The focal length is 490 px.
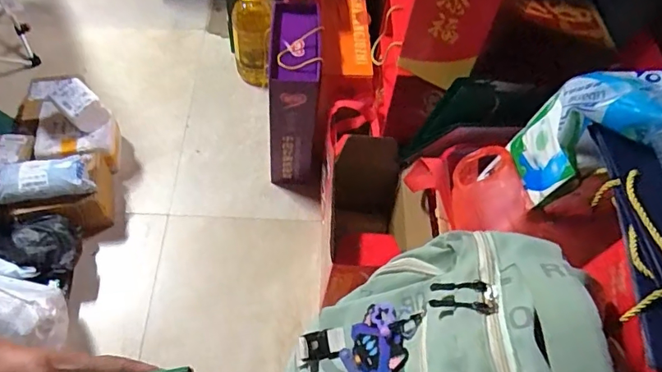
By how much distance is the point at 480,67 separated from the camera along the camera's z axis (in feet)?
2.910

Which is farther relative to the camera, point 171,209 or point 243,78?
point 243,78

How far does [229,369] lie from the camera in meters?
1.150

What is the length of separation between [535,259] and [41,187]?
124.9 cm

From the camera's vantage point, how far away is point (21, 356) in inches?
14.54

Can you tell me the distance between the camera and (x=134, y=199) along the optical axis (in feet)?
4.774

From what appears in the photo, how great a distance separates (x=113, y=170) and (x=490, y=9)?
1181 millimetres

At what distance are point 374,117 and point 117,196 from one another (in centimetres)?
86.7

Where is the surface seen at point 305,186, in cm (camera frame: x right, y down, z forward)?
(-8.2, 0.0, 149.1)

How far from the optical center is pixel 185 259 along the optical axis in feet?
4.414

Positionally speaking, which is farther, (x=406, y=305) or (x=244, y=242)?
(x=244, y=242)

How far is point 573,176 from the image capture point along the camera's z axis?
1.904 feet

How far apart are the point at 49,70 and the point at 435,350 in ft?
6.624

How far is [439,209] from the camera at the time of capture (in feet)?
2.602

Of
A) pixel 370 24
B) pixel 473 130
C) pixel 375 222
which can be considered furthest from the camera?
pixel 370 24

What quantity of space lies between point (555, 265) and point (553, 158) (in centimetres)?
22.0

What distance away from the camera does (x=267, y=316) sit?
1.228m

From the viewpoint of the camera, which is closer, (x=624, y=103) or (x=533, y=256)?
(x=533, y=256)

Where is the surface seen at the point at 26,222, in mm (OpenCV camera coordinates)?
(-811, 97, 1218)

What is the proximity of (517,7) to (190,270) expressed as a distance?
999 mm

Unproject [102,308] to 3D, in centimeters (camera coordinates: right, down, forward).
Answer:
(-63.9, 34.1, 130.2)

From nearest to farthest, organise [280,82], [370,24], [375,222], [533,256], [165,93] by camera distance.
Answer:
[533,256] < [375,222] < [280,82] < [370,24] < [165,93]

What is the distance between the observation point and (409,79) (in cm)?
93.3
